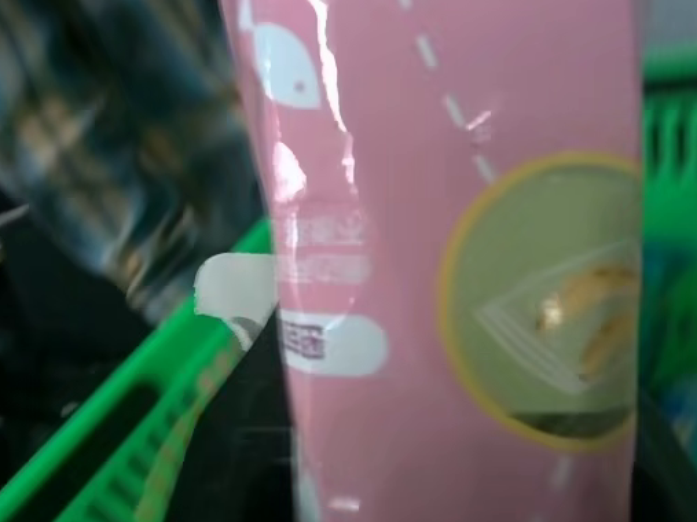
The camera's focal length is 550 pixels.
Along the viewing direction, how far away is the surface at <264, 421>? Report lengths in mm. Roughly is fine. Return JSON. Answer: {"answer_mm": 63}
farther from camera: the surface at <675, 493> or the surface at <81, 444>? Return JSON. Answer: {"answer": "surface at <81, 444>"}
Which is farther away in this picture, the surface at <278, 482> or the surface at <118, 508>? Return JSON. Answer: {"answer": "surface at <118, 508>"}
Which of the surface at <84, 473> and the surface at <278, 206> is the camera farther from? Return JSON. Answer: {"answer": "surface at <84, 473>"}
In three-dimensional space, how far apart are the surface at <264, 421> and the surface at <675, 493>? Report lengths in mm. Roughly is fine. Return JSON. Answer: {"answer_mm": 48}
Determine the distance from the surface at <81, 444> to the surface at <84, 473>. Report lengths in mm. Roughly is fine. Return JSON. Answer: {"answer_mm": 15}
